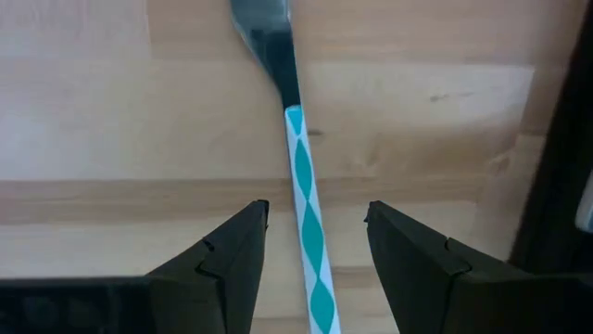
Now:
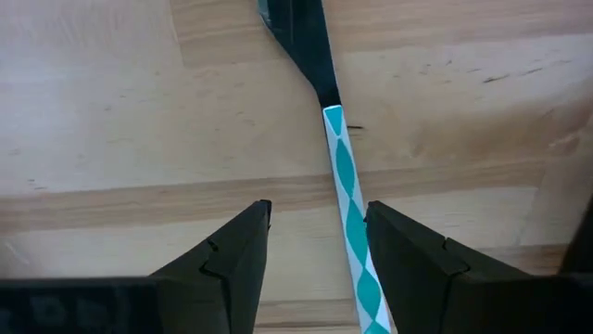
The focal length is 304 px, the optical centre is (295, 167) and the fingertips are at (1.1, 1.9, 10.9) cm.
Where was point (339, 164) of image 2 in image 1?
[298, 167]
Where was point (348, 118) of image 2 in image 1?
[308, 123]
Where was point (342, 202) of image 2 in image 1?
[299, 207]
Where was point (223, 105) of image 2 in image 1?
[188, 100]
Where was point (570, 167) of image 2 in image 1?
[503, 185]
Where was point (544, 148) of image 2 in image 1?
[481, 166]
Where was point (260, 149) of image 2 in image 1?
[220, 148]
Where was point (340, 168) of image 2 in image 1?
[299, 171]
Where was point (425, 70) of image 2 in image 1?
[380, 83]
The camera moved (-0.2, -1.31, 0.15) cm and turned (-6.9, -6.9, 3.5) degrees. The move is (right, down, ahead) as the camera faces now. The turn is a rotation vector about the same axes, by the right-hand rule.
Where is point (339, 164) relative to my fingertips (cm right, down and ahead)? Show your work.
Same point in image 1: (298, 167)
Lens distortion: small
With the camera's turn undone = (298, 167) rotated by (6.9, 6.9, -3.5) degrees = (334, 129)
Disparity in y = 129 - 164 = -35 px
Pixels from centre = 129 - 167 = -38 px
Depth = (focal length * move down - pixels from centre * move ahead) / disparity = (304 * (-1.31) - (-38) * 0.15) / (-35) = (-398.24 - (-5.7)) / (-35) = -392.54 / (-35) = 11.2 cm
Right of the camera = (x - centre x) * depth / focal length = (339 - 295) * 11.2 / 304 = 1.6 cm
Down from the camera = (y - centre y) * depth / focal length = (164 - 167) * 11.2 / 304 = -0.1 cm
From the fingertips = (right, down, depth) - fingertips = (1.6, -0.1, 11.2) - (1.1, 1.9, 10.9) = (0.5, -2.0, 0.3) cm
Is that point where the fingertips would close? maybe
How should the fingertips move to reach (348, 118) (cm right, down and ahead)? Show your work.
Same point in image 1: (308, 123)
Lens distortion: small
With the camera's turn undone = (308, 123) rotated by (6.9, 6.9, -3.5) degrees = (342, 82)
Disparity in y = 82 - 118 = -36 px
Pixels from centre = 82 - 167 = -85 px
Depth = (focal length * move down - pixels from centre * move ahead) / disparity = (304 * (-1.31) - (-85) * 0.15) / (-36) = (-398.24 - (-12.75)) / (-36) = -385.49 / (-36) = 10.7 cm
Right of the camera = (x - centre x) * depth / focal length = (348 - 295) * 10.7 / 304 = 1.9 cm
Down from the camera = (y - centre y) * depth / focal length = (118 - 167) * 10.7 / 304 = -1.7 cm
From the fingertips = (right, down, depth) - fingertips = (1.9, -1.7, 10.7) - (1.1, 1.9, 10.9) = (0.8, -3.6, -0.2) cm
Is that point where the fingertips would close? no
